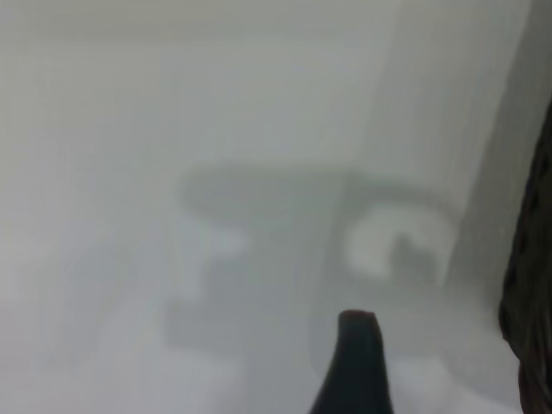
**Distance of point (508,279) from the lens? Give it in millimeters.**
303 mm.

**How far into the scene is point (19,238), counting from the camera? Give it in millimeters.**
Depth: 320 mm.

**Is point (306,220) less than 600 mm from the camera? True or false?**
true

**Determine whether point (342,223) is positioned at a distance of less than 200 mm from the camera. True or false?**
false

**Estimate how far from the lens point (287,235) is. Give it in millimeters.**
The depth is 315 mm.

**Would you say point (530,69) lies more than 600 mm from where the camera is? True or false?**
false

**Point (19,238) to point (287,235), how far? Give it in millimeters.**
Just about 133 mm.

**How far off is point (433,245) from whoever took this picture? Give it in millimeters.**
Close to 312 mm.

